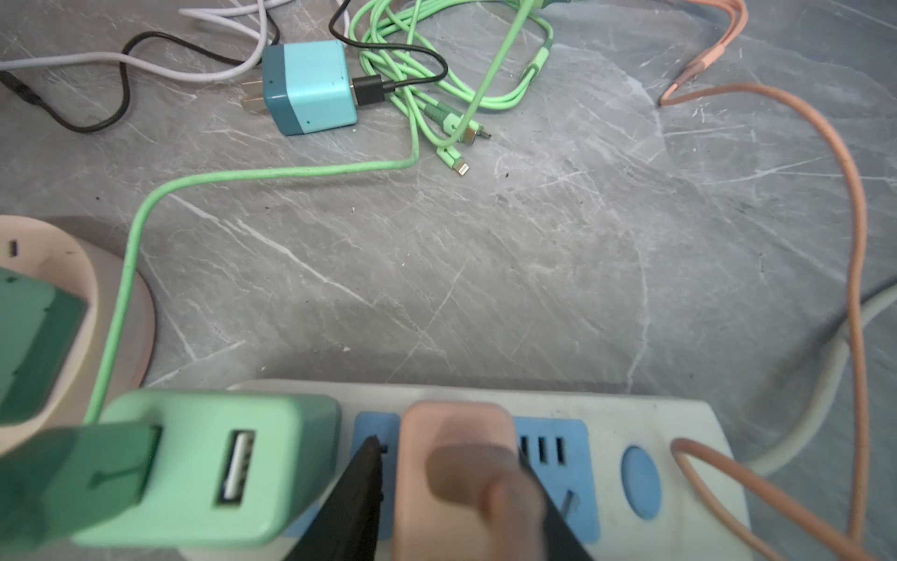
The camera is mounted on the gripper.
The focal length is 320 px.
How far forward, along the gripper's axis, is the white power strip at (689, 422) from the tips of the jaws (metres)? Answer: About 0.017 metres.
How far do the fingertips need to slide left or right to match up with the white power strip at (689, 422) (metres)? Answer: My estimate is 0.094 metres to the right.
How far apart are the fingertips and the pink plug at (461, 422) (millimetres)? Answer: The gap is 21 millimetres.
